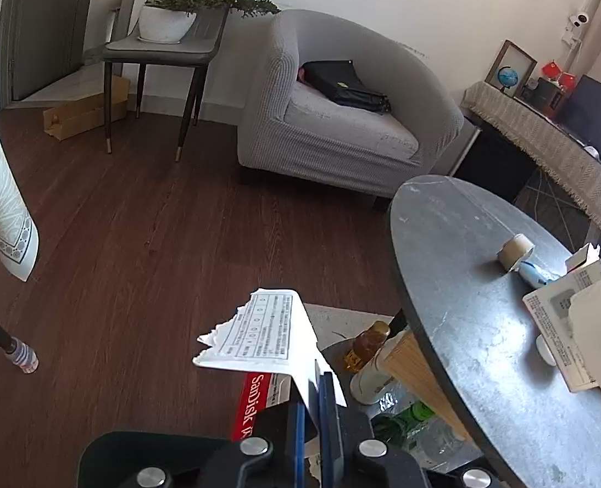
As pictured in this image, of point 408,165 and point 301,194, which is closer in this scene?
point 408,165

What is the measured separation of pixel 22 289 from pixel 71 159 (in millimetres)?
654

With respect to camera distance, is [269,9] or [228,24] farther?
[228,24]

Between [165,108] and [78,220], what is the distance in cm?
89.7

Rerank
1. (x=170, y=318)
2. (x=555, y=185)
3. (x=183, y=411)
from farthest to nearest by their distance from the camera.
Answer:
(x=555, y=185), (x=170, y=318), (x=183, y=411)

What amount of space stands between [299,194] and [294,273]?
430 millimetres

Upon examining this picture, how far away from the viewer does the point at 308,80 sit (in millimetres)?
1250

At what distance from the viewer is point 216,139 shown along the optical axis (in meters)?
1.460

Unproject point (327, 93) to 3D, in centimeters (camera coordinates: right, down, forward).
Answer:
(9.3, -56.4, 116.3)

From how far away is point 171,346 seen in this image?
0.671m

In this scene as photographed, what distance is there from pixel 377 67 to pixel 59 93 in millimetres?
1816

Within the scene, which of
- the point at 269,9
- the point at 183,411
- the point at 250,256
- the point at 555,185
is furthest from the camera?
the point at 555,185

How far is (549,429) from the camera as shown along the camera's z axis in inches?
6.20

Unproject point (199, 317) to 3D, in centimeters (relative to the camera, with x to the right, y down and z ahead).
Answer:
(-23.8, 16.6, 75.2)

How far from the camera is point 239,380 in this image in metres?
0.662

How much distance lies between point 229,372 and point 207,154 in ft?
3.137

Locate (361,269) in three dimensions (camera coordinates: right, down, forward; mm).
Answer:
(195, 79, 1066)

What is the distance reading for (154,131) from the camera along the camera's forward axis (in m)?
1.382

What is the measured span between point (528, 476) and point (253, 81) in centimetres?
114.7

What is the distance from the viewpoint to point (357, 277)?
40.50 inches

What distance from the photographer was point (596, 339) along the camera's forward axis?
10.1 centimetres

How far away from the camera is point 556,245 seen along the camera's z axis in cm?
43.8

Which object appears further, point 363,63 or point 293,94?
point 363,63
